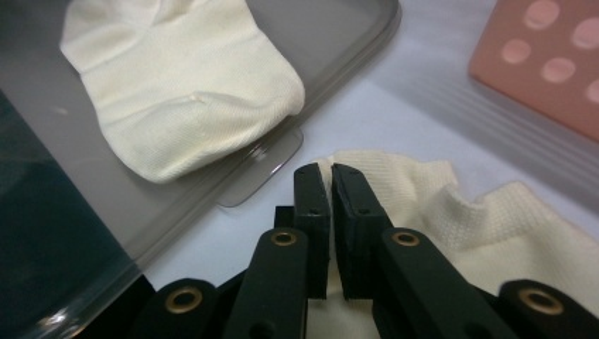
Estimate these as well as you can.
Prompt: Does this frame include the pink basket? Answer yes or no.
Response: yes

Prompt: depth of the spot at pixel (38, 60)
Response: 16.4 cm

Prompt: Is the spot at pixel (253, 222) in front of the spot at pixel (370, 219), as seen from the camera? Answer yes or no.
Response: no

